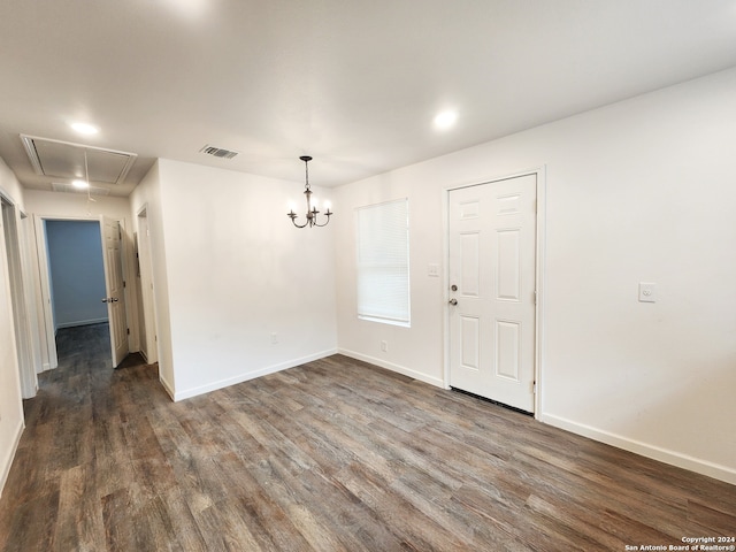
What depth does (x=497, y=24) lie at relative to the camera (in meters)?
1.39

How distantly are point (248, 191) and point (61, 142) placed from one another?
1.56 metres

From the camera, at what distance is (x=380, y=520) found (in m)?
1.66

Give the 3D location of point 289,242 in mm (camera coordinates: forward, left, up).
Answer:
(3980, 1023, 440)

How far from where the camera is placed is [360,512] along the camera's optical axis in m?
1.72

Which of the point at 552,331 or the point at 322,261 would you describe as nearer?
the point at 552,331

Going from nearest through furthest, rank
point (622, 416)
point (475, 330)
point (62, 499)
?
point (62, 499)
point (622, 416)
point (475, 330)

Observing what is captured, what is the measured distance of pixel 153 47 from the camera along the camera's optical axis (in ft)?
4.80

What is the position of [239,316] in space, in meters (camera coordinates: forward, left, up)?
(3.55, 1.49, -0.47)

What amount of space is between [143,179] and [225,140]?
6.02 feet

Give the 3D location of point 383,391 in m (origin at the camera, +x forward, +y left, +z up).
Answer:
(3.24, -0.16, -1.22)

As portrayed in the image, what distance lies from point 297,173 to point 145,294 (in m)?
2.74

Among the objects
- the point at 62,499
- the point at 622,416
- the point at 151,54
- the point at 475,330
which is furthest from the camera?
the point at 475,330

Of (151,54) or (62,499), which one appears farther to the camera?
(62,499)

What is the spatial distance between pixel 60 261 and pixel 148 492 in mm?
7618

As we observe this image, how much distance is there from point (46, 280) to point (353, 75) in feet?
16.6

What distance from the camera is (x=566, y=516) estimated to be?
5.43ft

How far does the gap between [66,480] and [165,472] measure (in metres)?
0.61

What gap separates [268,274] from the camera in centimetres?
380

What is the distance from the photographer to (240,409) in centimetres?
293

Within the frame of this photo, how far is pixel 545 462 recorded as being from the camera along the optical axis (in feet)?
6.84

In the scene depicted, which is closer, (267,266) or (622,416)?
(622,416)

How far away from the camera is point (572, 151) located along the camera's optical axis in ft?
7.70
